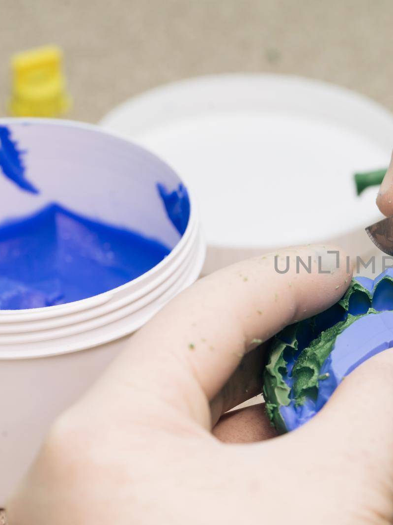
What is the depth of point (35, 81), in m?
0.625
